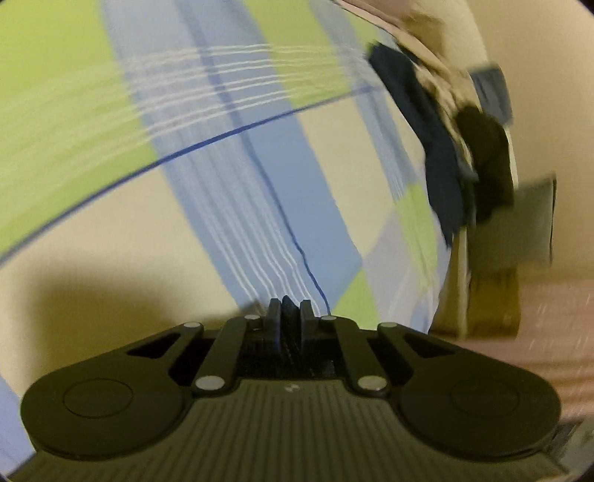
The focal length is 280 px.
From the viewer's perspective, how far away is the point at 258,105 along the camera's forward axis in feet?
0.637

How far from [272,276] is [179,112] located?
12.5 cm

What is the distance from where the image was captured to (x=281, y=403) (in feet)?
0.177

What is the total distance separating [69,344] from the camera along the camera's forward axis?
0.094 m

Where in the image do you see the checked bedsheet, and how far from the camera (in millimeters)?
(186,208), 150 millimeters

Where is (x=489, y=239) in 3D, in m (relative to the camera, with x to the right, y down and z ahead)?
(0.728, 0.005, 0.838)

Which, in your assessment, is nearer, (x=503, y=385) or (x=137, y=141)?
(x=503, y=385)

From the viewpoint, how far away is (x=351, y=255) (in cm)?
26.8

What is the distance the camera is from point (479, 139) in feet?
1.734

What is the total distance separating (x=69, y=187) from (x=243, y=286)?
12.0cm

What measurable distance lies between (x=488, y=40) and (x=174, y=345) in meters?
1.101

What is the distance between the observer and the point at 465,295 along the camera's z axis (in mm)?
837

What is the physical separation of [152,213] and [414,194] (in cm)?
40.6

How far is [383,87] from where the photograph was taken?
0.390m

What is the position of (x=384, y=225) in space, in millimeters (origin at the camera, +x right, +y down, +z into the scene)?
(114, -15, 327)

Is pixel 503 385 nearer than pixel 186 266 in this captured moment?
Yes

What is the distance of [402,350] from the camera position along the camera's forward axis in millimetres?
72

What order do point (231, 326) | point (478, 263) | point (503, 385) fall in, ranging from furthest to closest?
point (478, 263), point (231, 326), point (503, 385)
